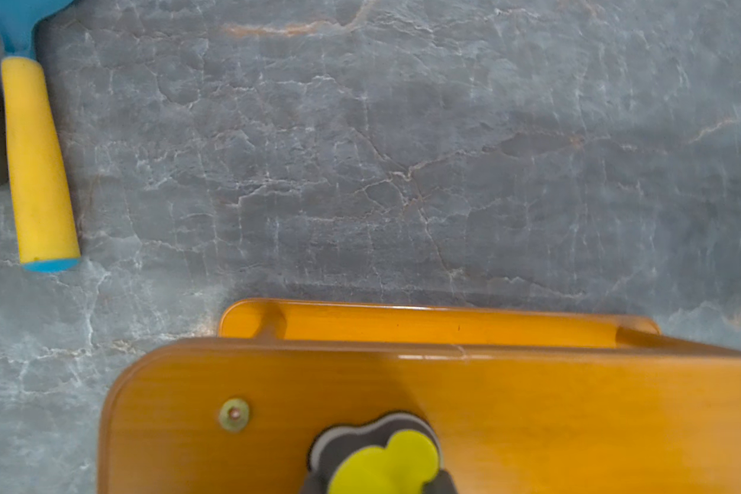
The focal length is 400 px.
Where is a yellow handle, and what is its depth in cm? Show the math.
Location: (39, 185)
Opposite edges: (22, 57), (51, 271)
Size in pixels = √((51 − 22)² + (271 − 57)²) = 216 px
True size ≈ 10.3 cm
Depth = focal length × true size ÷ size in pixels = 400 × 10.3 ÷ 216 = 19.1 cm
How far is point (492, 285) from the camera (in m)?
0.264
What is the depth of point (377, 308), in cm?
24.6
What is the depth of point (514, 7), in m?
0.266
